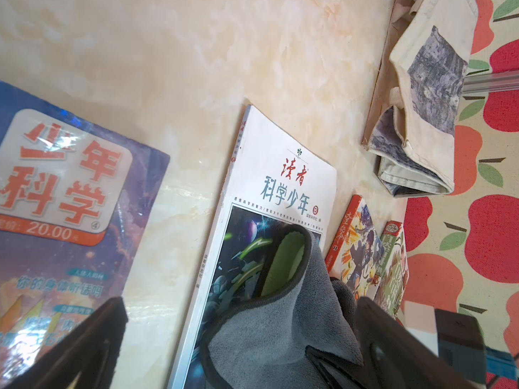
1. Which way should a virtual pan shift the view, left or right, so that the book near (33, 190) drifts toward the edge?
right
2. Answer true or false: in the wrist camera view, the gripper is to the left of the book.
false
